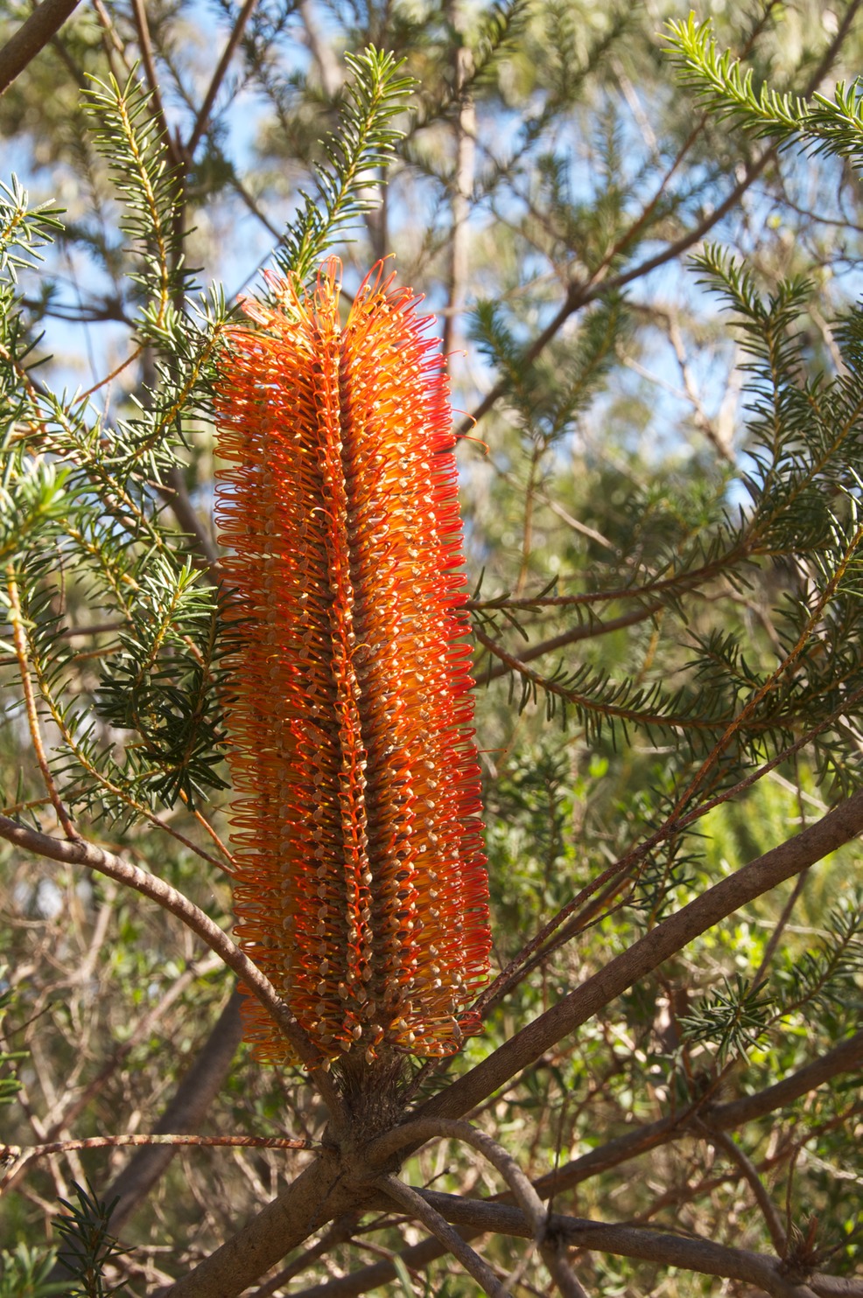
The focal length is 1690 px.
(1) Kindly provide the distance between the thin twig seen at [753, 1184] and the green foliage seen at [143, 195]. Report lengths in cm. Roughly is fine.
Solution: about 33 cm
(2) How wide is the cylindrical flower cone from the gripper's point of view (cm)? Roughly is fine.
Solution: about 6 cm
(3) Can you see whether the branch seen at [179, 1114] or the cylindrical flower cone is farther from the camera?
Solution: the branch
(4) How long is the cylindrical flower cone from one end to the other (cm)? Roughly is fine.
Solution: about 20 cm
(5) Quick one: depth of the thin twig seen at [753, 1184] (cm)? Roughly is fine.
Solution: about 48 cm
(6) How far is the green foliage seen at [143, 195] from me, looking through this camera (cm)? Roughly is fine.
Solution: about 45 cm
(7) Give me the longest visible dimension of the thin twig seen at [753, 1184]. Report lengths in cm. Roughly is fine.
Solution: about 4 cm
